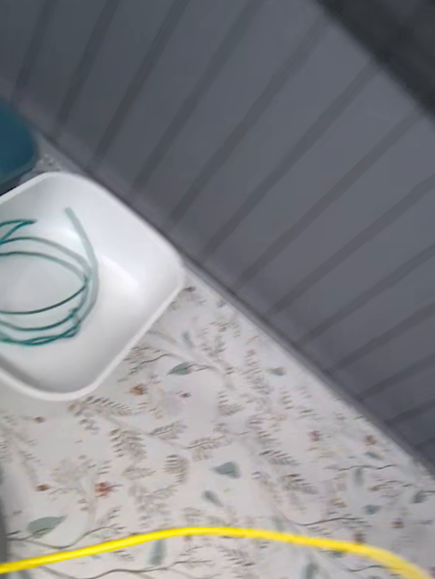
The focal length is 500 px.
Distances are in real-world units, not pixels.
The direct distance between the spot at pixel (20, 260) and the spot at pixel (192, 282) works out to 202 mm.
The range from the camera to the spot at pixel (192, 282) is 635 mm.
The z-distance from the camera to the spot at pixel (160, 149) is 637 mm.
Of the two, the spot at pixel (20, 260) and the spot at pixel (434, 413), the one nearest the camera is the spot at pixel (20, 260).
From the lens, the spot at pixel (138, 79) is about 608 mm away.
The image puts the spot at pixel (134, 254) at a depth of 549 mm.
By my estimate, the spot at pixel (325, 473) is 556 mm from the camera.
